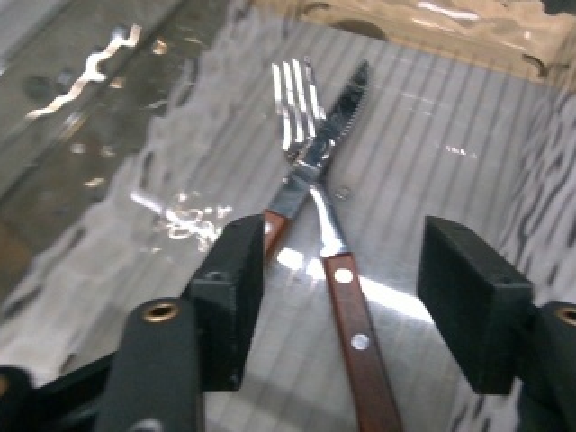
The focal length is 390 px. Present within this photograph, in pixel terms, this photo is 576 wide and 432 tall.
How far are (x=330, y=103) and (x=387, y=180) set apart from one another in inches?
2.23

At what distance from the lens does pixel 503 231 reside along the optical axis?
0.575 feet

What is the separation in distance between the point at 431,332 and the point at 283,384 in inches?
2.52

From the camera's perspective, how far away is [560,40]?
0.671 feet

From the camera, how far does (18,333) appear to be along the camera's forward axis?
0.566 feet

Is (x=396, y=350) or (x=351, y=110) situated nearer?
(x=396, y=350)

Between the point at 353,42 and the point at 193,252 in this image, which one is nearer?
the point at 193,252

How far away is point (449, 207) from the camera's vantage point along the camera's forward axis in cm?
18.2

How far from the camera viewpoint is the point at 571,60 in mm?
176

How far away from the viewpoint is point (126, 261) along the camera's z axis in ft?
0.603

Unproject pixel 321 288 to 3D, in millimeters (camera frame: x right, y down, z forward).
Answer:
(15, 32, 170)

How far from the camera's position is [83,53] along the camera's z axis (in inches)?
6.34

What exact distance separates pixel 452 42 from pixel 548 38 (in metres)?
0.050

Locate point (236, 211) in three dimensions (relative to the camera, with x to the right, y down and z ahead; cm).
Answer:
(-2.4, -0.2, 18.9)

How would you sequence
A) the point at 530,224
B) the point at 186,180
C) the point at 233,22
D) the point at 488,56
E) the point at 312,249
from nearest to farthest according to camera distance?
the point at 530,224 < the point at 312,249 < the point at 186,180 < the point at 488,56 < the point at 233,22

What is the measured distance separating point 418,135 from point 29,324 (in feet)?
0.667

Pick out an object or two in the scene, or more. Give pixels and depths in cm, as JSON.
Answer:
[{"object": "knife", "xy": [344, 270], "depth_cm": 16.8}, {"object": "fork", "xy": [299, 108], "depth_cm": 21.4}]

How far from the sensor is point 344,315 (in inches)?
6.26
